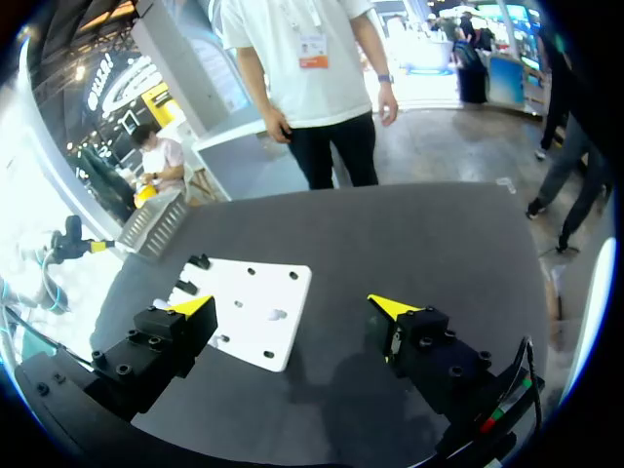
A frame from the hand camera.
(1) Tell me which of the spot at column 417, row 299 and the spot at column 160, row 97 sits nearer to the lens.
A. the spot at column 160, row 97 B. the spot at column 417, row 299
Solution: B. the spot at column 417, row 299
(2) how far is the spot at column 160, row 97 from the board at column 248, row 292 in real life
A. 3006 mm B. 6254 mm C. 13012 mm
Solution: B. 6254 mm
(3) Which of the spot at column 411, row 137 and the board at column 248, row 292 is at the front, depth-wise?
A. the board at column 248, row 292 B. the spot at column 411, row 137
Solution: A. the board at column 248, row 292
